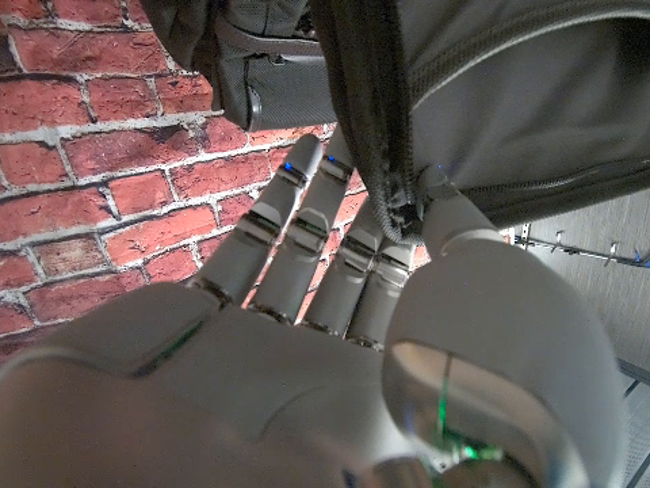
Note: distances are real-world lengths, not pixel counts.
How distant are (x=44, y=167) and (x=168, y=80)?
226 millimetres

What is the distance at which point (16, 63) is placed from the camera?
1.553 feet

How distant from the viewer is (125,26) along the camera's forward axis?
0.532 metres

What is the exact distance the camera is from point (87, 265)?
1.832 feet

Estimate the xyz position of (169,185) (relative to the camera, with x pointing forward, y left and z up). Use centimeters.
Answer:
(58.9, 27.9, 9.8)

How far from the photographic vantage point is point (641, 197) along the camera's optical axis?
148.3 cm

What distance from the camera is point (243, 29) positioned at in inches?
8.19

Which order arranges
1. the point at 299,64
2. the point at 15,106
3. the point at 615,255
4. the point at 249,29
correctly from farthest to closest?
the point at 615,255, the point at 15,106, the point at 299,64, the point at 249,29

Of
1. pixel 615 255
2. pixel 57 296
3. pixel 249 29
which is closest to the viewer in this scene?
pixel 249 29

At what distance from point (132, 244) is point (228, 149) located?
0.235 metres

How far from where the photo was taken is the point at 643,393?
1544 millimetres

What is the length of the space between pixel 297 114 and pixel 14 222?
510 mm

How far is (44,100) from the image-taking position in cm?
48.5

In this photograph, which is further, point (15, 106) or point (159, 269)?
point (159, 269)

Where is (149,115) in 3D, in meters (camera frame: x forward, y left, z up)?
(0.558, 0.295, 0.201)

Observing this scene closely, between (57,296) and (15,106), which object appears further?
(57,296)

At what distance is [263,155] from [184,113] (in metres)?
0.155

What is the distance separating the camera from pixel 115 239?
556 millimetres

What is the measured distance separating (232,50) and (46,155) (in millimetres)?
441

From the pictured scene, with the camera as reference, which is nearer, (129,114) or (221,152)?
(129,114)

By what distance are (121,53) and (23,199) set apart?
0.850ft

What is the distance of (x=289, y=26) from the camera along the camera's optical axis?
20.5 centimetres

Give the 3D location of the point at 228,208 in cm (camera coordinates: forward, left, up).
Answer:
(65.8, 19.8, 6.8)
